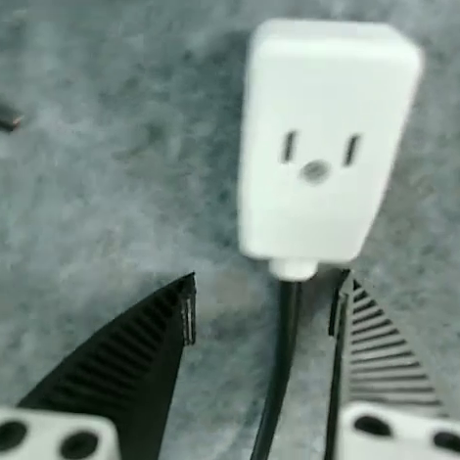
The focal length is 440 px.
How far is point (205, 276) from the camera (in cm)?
12.4
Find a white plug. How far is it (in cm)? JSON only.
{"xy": [332, 85], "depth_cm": 7.8}
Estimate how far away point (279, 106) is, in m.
0.082
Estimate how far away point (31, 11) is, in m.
0.098
